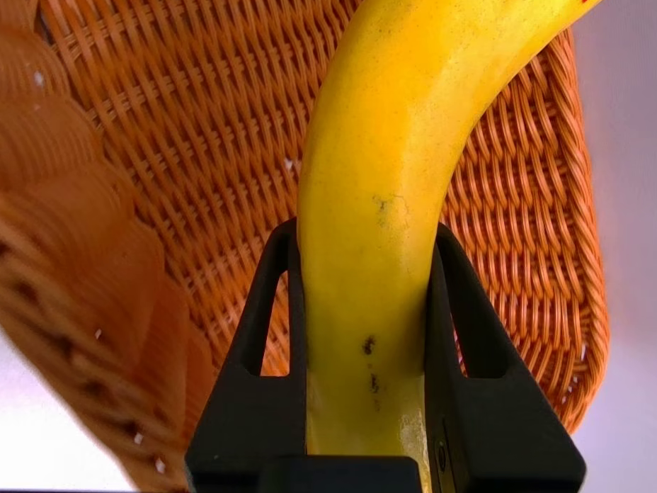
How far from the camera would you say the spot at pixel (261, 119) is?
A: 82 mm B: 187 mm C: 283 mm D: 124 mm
B
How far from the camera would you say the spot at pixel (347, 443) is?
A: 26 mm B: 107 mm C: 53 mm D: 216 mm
B
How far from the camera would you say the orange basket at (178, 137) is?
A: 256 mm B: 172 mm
B
